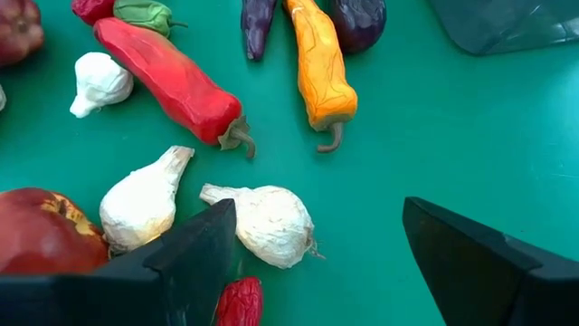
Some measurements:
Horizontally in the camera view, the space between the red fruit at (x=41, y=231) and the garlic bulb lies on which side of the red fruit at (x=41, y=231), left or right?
Right
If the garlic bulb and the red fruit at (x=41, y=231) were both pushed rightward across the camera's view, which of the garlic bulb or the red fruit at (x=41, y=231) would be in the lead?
The garlic bulb
